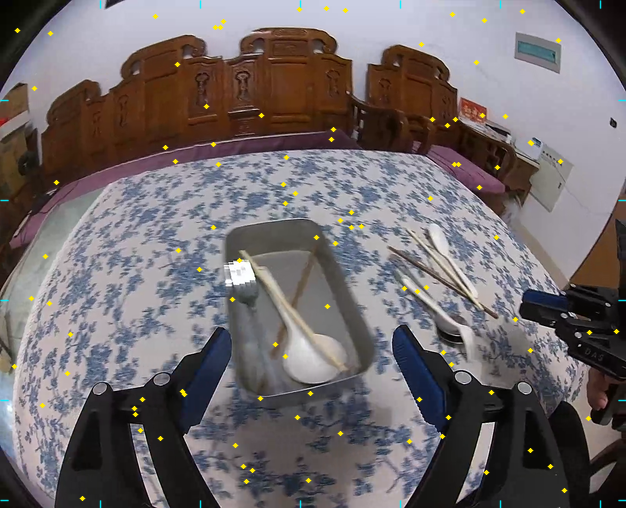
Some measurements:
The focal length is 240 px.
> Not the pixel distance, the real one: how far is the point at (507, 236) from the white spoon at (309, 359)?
Straight line: 54.5 cm.
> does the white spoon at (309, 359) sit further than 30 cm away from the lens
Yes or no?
no
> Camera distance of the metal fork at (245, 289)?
It's about 26.3 cm away.
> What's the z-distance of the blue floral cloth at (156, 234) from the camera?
The camera is 35.8 cm from the blue floral cloth at (156, 234).
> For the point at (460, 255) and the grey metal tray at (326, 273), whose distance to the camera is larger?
The point at (460, 255) is the farther one.
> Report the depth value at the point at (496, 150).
It's about 98.5 cm away.
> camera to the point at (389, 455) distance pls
Close to 16.4 cm.
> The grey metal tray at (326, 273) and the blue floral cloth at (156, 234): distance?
Around 30.4 cm.
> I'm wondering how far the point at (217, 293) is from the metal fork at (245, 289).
I get 4.9 cm.
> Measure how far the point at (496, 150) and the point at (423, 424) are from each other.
I'd say 152.1 cm.
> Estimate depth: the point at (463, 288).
Somewhere near 30.3 cm.
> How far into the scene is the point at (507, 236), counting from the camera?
Roughly 43.6 cm.
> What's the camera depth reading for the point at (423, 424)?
The depth is 18.5 cm.
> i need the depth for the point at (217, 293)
The point at (217, 293) sits about 28.4 cm away.
